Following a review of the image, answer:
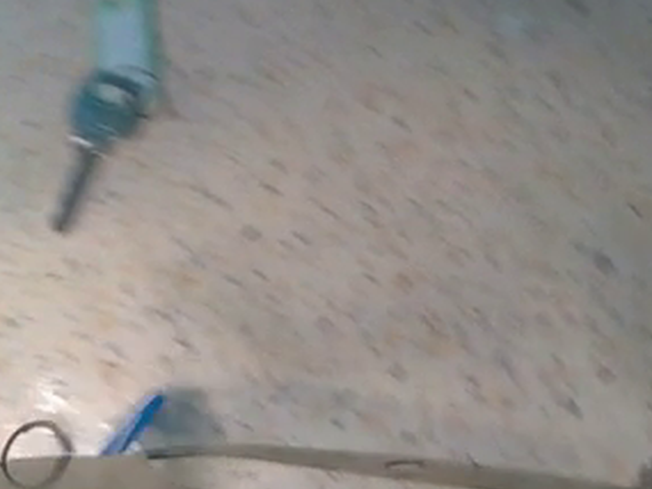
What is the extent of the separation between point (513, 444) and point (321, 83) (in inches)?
4.57

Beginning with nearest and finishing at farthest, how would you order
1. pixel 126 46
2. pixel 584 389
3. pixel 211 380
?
1. pixel 584 389
2. pixel 211 380
3. pixel 126 46

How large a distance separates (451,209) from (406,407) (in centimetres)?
5.6

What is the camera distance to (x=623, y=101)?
0.815ft

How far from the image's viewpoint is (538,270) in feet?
0.800

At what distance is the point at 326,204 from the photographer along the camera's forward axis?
26.0 cm

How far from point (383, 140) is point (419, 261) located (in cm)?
3.7

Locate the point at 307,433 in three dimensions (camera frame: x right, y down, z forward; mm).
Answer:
(-5, 52, 248)

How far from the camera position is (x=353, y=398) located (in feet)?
0.811

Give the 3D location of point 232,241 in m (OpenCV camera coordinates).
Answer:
(-0.028, -0.001, 0.264)

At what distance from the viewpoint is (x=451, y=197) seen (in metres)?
0.253

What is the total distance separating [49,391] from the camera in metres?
0.267

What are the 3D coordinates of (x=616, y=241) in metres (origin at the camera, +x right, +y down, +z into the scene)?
(0.075, -0.001, 0.241)

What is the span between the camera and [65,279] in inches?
10.77

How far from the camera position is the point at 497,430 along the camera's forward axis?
0.779 feet

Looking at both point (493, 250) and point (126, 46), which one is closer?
point (493, 250)

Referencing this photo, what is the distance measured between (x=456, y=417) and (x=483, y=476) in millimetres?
16

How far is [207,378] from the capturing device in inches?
10.12

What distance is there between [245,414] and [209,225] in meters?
0.057

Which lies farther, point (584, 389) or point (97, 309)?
point (97, 309)

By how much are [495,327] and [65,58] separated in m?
0.163

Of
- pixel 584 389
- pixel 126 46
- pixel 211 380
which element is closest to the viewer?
pixel 584 389
